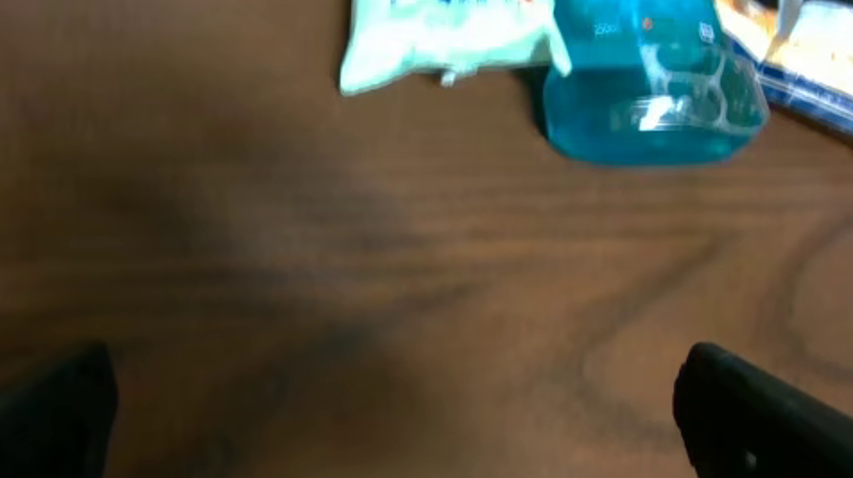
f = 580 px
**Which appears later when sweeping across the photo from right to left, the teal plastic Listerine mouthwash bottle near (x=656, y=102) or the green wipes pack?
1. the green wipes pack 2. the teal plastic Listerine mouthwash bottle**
1.

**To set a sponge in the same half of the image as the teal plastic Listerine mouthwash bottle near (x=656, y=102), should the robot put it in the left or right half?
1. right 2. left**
1.

